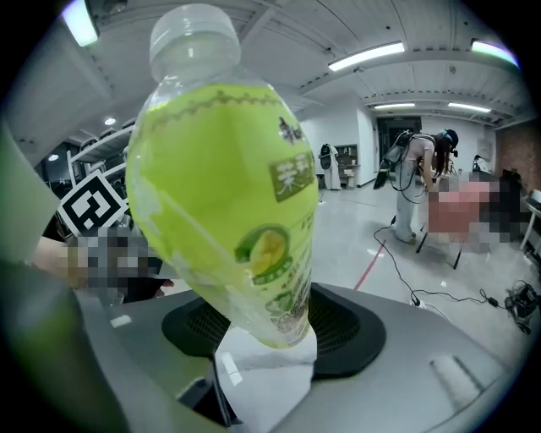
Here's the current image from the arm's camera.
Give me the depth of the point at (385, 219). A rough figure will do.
1.6m.
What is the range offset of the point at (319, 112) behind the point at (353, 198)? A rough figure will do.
0.7m.
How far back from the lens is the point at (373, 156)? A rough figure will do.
3.6m.
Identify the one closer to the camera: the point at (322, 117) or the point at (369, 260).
The point at (369, 260).
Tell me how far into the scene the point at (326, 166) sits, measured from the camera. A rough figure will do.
3.2m.
